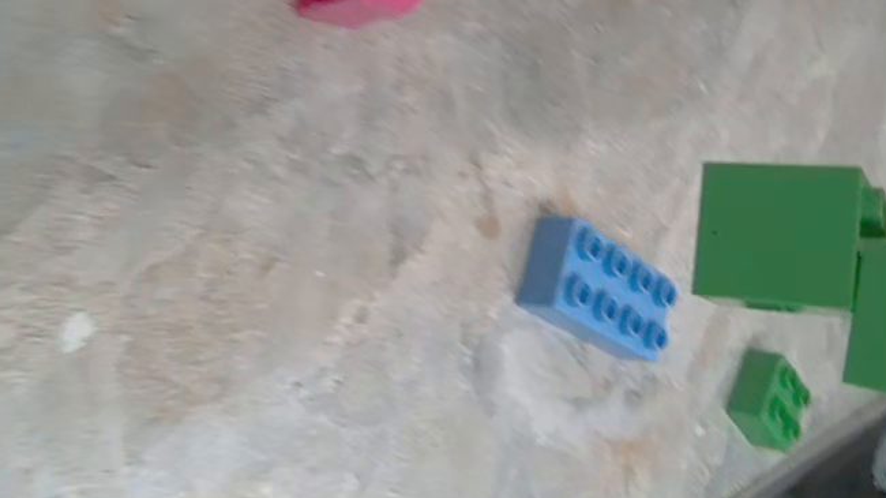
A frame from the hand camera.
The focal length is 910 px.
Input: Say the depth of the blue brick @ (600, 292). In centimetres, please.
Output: about 31.8 centimetres
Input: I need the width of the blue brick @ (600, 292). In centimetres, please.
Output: about 3.3 centimetres
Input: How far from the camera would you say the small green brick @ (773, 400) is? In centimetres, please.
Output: about 40.4 centimetres
